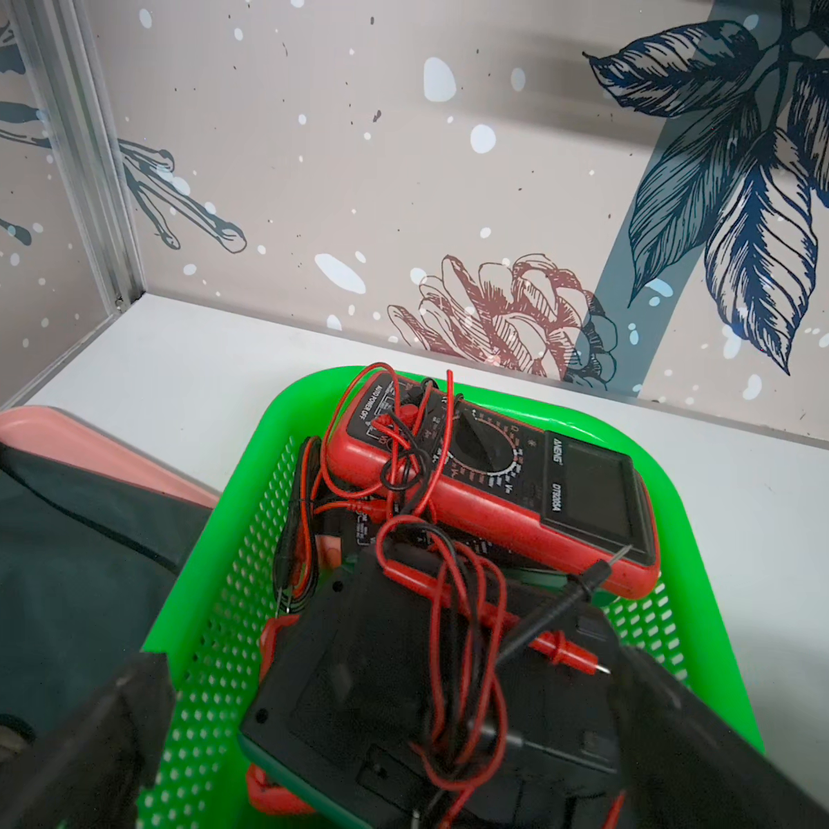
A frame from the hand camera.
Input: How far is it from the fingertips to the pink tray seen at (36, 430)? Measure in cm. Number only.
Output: 41.2
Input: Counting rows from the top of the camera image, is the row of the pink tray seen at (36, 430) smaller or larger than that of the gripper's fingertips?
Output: Smaller.
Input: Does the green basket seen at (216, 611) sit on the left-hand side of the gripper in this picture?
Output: Yes.
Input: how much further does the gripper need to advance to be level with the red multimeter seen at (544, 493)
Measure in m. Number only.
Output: 0.146
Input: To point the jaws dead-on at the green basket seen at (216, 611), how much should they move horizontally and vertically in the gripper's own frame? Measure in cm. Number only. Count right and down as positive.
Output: [-8.0, 8.8]
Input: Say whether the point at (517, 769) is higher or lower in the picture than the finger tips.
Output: Lower.
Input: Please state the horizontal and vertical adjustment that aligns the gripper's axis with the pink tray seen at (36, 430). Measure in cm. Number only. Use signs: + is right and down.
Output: [-29.2, 10.3]
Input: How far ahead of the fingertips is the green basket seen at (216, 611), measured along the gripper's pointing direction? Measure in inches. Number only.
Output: 3.5
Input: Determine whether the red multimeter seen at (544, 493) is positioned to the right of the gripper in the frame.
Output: Yes.
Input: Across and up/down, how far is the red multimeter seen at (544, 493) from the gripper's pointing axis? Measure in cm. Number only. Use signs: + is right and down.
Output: [8.5, 6.8]
